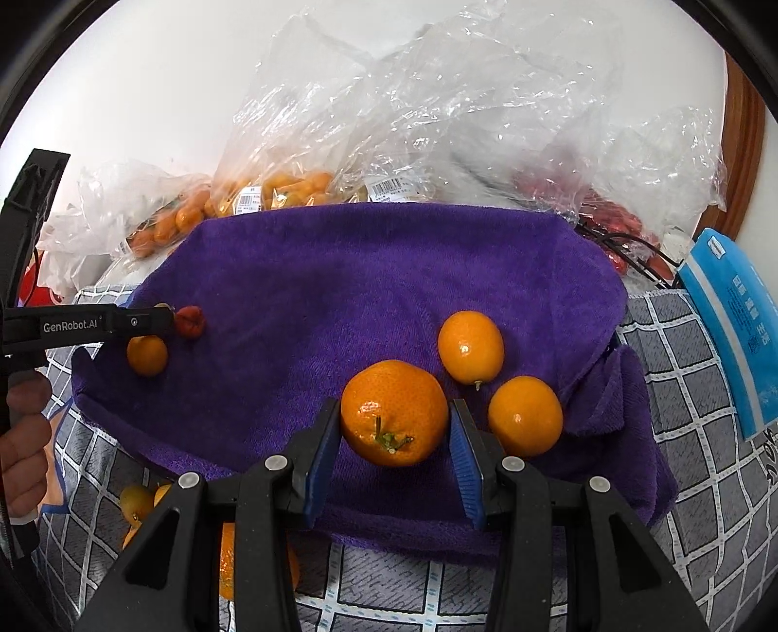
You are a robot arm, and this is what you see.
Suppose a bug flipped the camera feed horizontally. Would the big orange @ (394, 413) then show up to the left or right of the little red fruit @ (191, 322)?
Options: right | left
left
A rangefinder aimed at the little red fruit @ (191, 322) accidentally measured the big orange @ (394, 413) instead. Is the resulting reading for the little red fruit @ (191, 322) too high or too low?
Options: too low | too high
too low
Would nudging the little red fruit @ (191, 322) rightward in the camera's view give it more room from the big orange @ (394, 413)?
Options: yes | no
no
